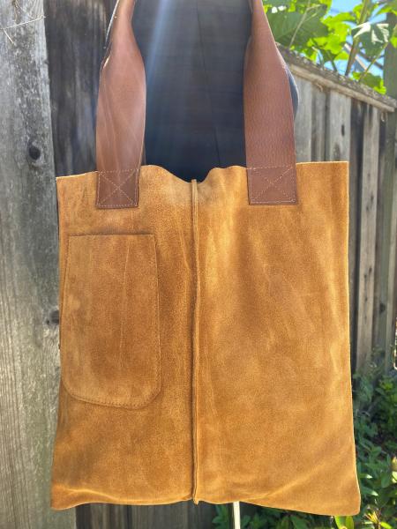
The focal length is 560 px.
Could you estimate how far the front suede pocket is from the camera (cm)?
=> around 71.2 centimeters
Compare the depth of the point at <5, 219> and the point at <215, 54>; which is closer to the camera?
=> the point at <215, 54>
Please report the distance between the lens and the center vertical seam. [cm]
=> around 69.5 centimeters
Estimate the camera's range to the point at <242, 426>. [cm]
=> around 71.2 centimeters
